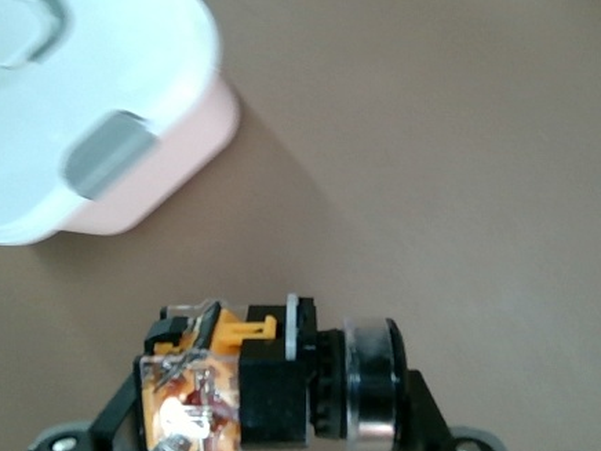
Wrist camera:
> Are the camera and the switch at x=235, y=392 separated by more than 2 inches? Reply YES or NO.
YES
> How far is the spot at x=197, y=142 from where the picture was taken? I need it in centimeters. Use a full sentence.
From the viewpoint of this photo, the spot at x=197, y=142 is 47 centimeters away.
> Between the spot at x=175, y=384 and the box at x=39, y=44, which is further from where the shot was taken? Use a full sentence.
Comparing the box at x=39, y=44 with the spot at x=175, y=384, the object at greater depth is the box at x=39, y=44.
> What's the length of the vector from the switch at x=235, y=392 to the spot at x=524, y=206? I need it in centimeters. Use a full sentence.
The Euclidean distance from the switch at x=235, y=392 to the spot at x=524, y=206 measures 39 centimeters.
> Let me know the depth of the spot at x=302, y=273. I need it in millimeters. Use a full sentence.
The distance from the camera to the spot at x=302, y=273 is 484 millimeters.
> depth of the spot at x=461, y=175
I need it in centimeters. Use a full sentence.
The distance from the camera to the spot at x=461, y=175 is 47 centimeters.
